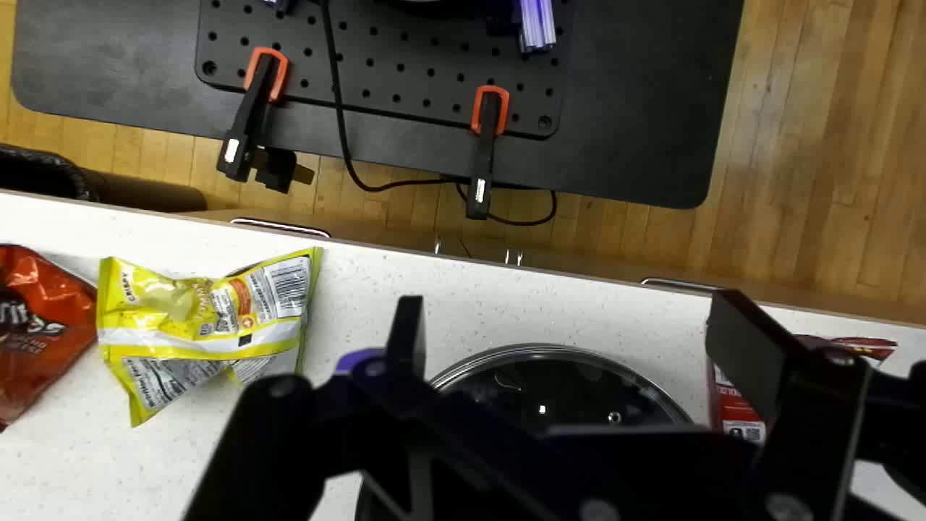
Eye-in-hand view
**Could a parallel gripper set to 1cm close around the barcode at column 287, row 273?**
No.

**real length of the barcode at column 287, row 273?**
~4.2cm.

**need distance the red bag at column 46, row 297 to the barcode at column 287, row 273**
~16.8cm.

